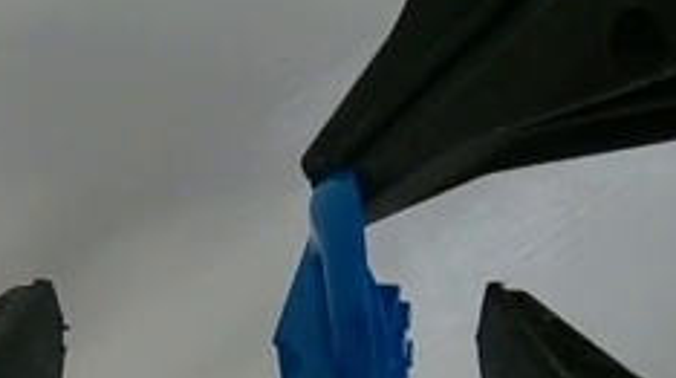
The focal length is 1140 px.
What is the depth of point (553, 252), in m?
0.391
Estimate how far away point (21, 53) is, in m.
0.322
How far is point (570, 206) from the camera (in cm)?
39.3
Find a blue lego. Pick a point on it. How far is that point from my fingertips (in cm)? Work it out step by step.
Where the fingertips would meet: pixel (265, 315), depth ≈ 14.9 cm
Blue lego: pixel (342, 339), depth ≈ 17.1 cm
Ahead = object depth - fingertip depth = 17.1 - 14.9 = 2.2 cm
Right of the fingertips ≈ 1.1 cm
Down from the fingertips ≈ 0.6 cm
Total distance = √(ahead² + right² + down²) = √(2.2² + 1.1² + 0.6²) = 2.5 cm
